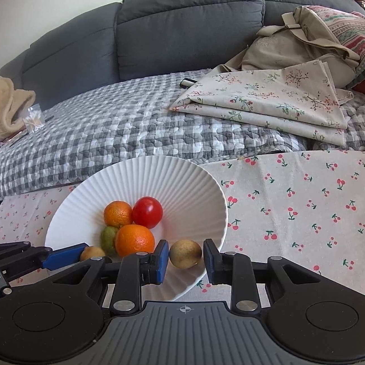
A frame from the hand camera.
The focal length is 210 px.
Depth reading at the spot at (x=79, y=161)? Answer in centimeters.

35.1 cm

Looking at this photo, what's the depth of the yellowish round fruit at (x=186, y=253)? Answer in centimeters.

12.7 cm

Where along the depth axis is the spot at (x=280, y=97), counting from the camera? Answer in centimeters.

34.3 cm

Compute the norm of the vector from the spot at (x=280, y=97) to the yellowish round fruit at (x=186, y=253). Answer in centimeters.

35.1 cm

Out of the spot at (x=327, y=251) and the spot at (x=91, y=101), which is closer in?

the spot at (x=327, y=251)

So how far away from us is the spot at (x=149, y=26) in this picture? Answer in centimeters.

63.1 cm

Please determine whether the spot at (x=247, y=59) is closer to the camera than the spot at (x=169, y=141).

no

